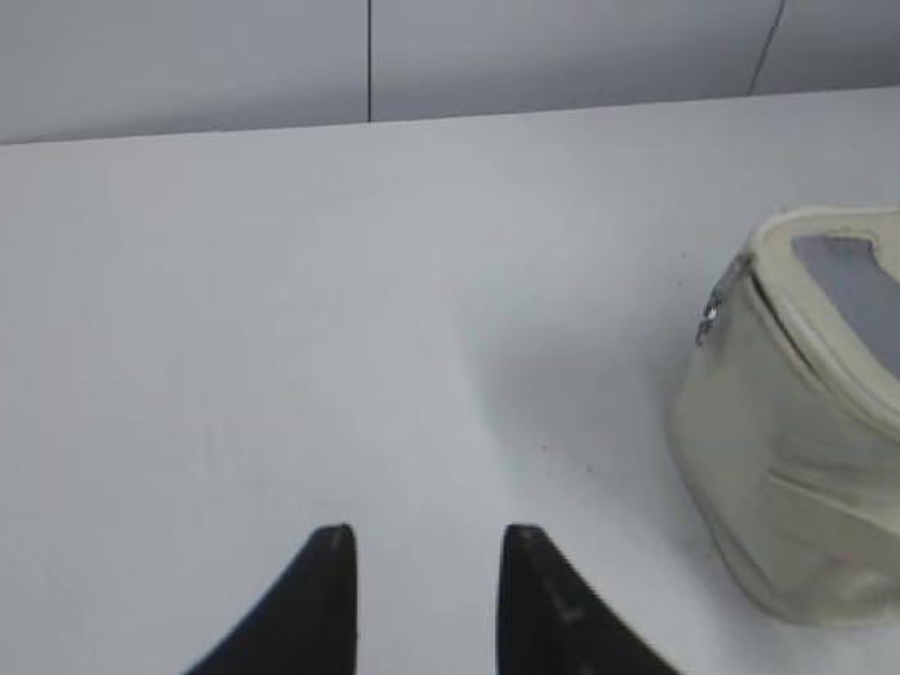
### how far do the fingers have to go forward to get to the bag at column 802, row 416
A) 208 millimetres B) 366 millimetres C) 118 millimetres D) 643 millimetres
A

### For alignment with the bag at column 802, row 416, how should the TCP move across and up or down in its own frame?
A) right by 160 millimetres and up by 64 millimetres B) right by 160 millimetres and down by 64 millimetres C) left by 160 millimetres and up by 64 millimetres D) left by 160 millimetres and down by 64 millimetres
B

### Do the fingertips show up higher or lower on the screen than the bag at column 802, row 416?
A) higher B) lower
B

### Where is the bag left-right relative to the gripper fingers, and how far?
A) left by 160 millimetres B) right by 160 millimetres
B

